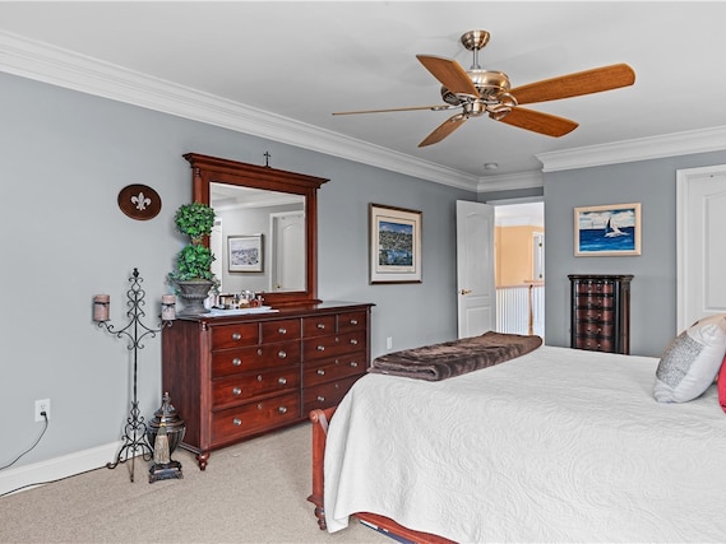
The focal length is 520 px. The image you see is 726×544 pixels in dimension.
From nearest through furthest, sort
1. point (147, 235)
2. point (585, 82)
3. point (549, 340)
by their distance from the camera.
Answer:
1. point (585, 82)
2. point (147, 235)
3. point (549, 340)

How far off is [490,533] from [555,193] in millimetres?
4350

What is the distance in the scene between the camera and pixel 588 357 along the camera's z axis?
2860 mm

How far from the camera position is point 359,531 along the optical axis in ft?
7.57

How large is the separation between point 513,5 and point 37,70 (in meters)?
2.51

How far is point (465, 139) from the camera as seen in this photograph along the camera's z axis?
4707 mm

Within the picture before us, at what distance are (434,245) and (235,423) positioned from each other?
341 centimetres

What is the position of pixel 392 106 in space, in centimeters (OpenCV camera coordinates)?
(21, -120, 376)

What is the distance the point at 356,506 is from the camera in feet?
7.15

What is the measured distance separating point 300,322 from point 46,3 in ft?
7.49

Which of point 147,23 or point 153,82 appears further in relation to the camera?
point 153,82

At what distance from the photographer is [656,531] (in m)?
1.52

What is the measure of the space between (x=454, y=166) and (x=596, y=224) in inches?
64.3

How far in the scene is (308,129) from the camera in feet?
14.0

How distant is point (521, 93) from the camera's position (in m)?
2.47

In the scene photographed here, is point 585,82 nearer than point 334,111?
Yes

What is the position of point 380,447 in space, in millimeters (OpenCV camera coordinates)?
(74, 736, 2170)

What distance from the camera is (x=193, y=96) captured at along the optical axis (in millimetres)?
3441

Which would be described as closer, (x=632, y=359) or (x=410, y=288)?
(x=632, y=359)

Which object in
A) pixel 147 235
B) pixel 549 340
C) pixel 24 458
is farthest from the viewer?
pixel 549 340

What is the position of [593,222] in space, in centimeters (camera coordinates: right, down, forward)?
(232, -50, 524)

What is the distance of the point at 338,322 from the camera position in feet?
12.9

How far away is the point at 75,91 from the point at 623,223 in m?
4.72
